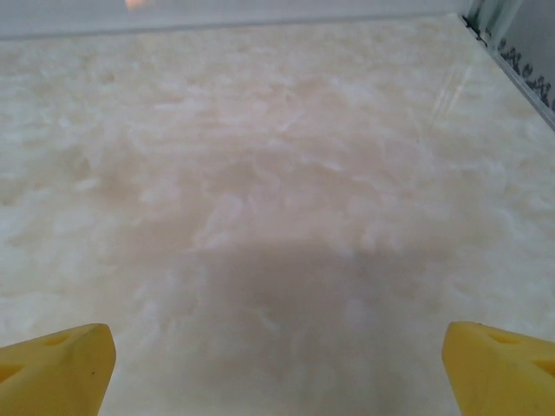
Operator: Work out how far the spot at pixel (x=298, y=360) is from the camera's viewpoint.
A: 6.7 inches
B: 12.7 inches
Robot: A
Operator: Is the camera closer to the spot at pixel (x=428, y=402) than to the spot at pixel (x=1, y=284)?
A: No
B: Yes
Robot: B
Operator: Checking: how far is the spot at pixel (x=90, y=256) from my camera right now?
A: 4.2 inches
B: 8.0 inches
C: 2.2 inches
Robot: B
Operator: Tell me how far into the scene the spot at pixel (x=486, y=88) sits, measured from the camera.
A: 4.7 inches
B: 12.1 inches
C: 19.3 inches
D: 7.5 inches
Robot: B
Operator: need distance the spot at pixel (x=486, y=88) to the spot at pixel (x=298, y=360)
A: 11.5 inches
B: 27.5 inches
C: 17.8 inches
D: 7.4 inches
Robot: A
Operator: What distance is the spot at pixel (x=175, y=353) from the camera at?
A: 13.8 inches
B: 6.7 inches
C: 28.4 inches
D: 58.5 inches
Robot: B
